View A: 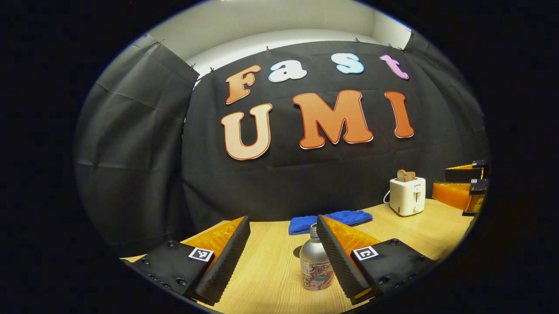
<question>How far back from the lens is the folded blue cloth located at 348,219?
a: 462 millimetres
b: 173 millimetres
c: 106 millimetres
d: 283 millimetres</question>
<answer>a: 462 millimetres</answer>
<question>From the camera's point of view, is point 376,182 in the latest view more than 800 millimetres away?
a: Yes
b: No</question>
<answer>b: No</answer>
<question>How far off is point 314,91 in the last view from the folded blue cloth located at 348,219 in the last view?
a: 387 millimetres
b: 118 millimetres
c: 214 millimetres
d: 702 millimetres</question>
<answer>d: 702 millimetres</answer>
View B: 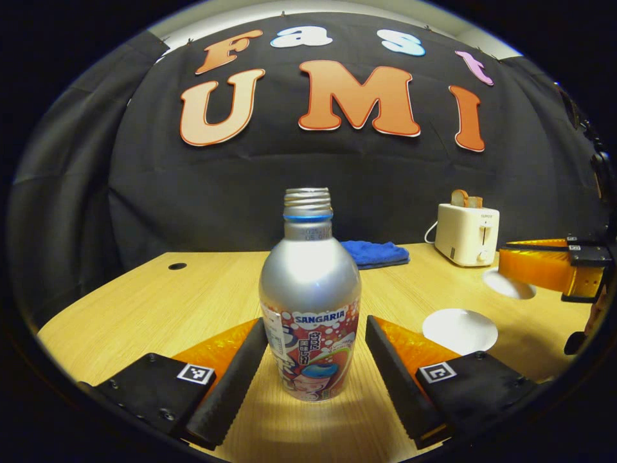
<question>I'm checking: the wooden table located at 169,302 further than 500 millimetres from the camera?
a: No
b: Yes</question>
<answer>a: No</answer>
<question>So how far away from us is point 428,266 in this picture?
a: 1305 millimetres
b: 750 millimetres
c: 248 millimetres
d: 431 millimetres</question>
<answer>d: 431 millimetres</answer>
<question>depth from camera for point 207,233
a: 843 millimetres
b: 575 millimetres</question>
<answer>b: 575 millimetres</answer>
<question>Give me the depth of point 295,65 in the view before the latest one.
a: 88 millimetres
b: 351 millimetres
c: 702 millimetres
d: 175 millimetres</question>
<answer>c: 702 millimetres</answer>
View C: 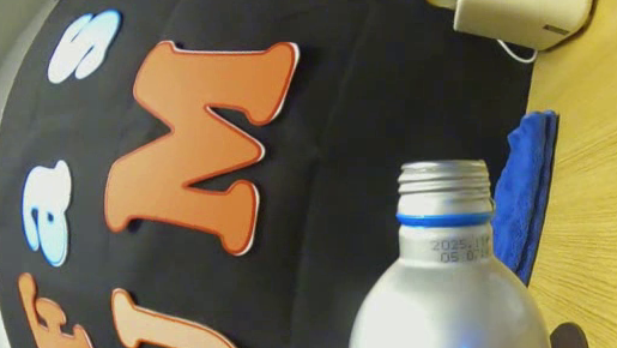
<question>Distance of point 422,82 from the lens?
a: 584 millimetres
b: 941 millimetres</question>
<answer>a: 584 millimetres</answer>
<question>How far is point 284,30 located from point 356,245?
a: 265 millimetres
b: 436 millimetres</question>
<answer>b: 436 millimetres</answer>
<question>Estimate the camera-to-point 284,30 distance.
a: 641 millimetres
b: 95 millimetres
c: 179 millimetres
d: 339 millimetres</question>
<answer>a: 641 millimetres</answer>
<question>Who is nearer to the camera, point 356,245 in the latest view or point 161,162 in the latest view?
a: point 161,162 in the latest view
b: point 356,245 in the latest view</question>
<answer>b: point 356,245 in the latest view</answer>
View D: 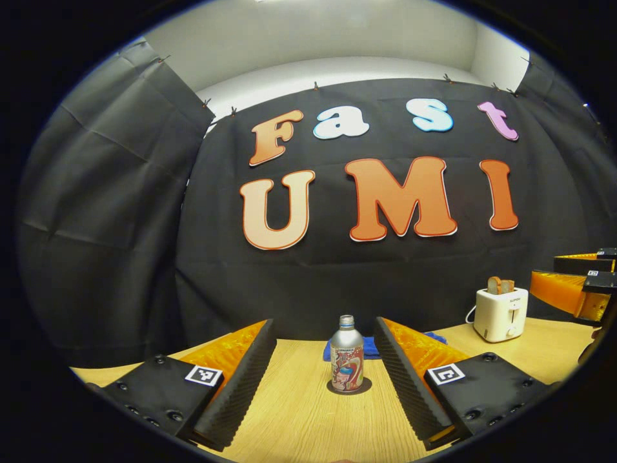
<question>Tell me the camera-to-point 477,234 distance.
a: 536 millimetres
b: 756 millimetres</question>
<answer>a: 536 millimetres</answer>
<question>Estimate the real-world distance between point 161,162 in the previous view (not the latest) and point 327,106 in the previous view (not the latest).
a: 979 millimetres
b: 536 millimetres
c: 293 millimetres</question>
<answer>c: 293 millimetres</answer>
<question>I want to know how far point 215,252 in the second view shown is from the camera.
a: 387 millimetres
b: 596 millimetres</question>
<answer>b: 596 millimetres</answer>
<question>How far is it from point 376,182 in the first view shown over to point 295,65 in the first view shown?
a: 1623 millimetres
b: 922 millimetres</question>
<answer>b: 922 millimetres</answer>
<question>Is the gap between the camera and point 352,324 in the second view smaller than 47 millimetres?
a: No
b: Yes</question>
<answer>a: No</answer>
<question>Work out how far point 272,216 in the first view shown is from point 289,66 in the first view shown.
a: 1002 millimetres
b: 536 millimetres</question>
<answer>a: 1002 millimetres</answer>
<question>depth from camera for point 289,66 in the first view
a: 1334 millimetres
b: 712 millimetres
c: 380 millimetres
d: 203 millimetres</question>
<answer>b: 712 millimetres</answer>
